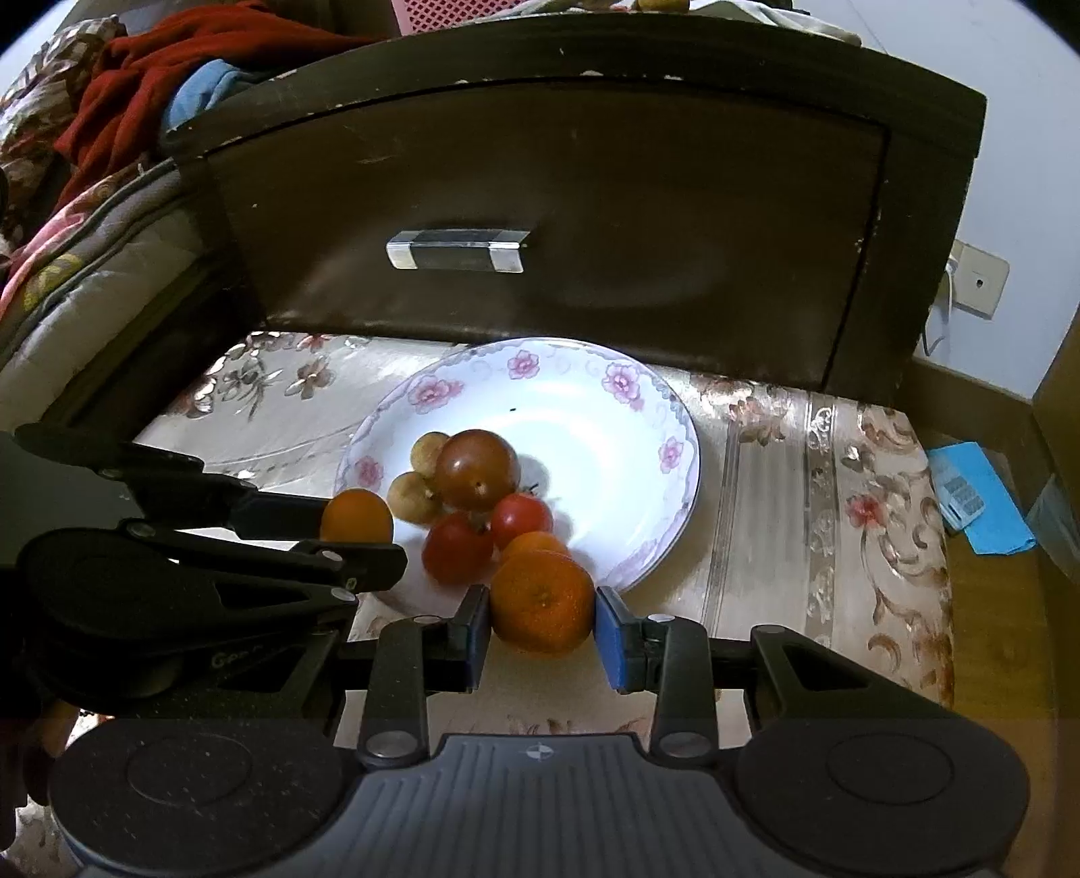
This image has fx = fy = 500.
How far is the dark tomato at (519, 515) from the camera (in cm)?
22.1
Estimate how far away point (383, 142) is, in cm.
23.6
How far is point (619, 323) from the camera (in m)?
0.287
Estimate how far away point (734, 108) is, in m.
0.169
